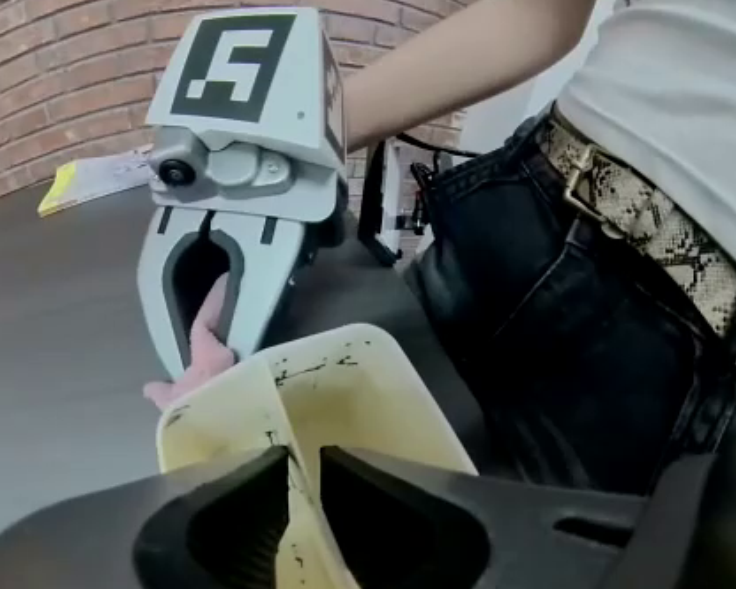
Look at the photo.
Depth check: which is nearer the camera, point (84, 117) or point (234, 229)? Answer: point (234, 229)
Tell me the distance from the camera to point (59, 239). Report lengths in mm. Answer: 223
depth check: point (96, 246) vs point (195, 351), which is farther Answer: point (96, 246)
How far away does point (193, 354) sit from the point where this was shot, in mm? Answer: 108
Judging from the image, how far is point (96, 246) from point (195, 351), in mm? Answer: 306
the depth at point (236, 292), in mm? Answer: 118
